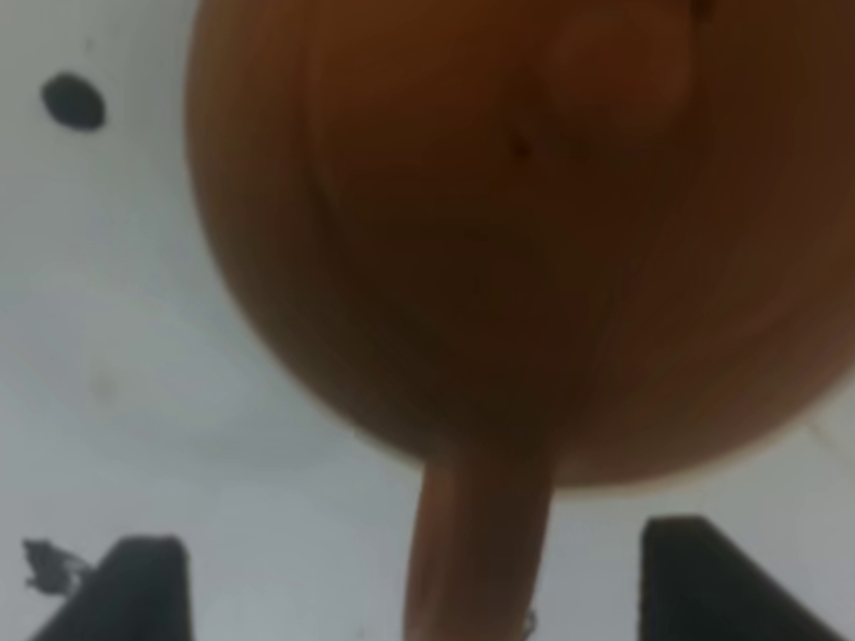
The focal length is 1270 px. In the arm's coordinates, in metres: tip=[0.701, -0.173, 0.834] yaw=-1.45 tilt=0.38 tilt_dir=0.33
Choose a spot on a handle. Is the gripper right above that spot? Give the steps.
Handle: at (472, 623)
Spot straight below the gripper: (399, 433)
Gap right in the picture: about 0.009 m
Gap up in the picture: about -0.015 m
Picture right, in the arm's axes = (cos(yaw), sin(yaw)) = (cos(-1.45), sin(-1.45)) = (0.121, -0.993)
Picture up, in the arm's axes = (-sin(yaw), cos(yaw)) = (0.993, 0.121)
Move = gap right * picture right + gap up * picture up = 0.009 * (0.121, -0.993) + (-0.015) * (0.993, 0.121) = (-0.014, -0.011) m
Target = tip + move = (0.701, -0.173) + (-0.014, -0.011) = (0.687, -0.184) m
Length of the move = sqrt((-0.014)^2 + (-0.011)^2) = 0.018 m
Lined up (within 0.02 m)? 0.018 < 0.02, so yes
